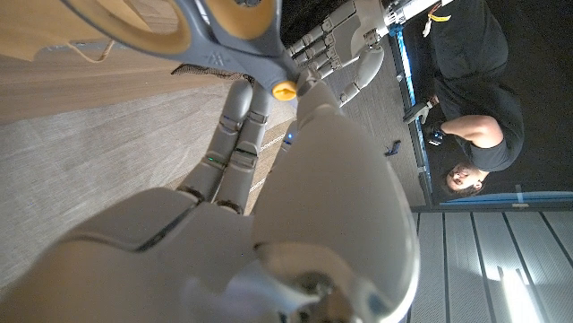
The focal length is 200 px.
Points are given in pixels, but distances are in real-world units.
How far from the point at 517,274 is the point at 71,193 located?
218.4cm

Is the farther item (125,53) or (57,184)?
(57,184)

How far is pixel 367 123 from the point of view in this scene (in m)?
1.985

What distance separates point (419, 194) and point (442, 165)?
341 mm

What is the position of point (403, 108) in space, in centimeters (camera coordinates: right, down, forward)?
(102.4, -50.6, 180.4)

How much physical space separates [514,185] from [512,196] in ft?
0.330

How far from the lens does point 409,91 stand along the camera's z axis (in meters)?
1.719

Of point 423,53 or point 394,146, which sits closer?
point 423,53

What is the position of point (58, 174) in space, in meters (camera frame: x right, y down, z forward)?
(-0.488, 0.011, 0.421)

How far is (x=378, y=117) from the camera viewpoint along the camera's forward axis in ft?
6.305

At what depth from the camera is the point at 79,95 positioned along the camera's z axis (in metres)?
0.396

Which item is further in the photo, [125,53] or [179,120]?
[179,120]

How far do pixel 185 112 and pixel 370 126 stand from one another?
178.0 centimetres

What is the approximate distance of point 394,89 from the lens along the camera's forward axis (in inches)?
69.88

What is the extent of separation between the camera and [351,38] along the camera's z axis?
1.171 ft

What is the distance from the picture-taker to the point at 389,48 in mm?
1672

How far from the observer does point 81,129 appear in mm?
456
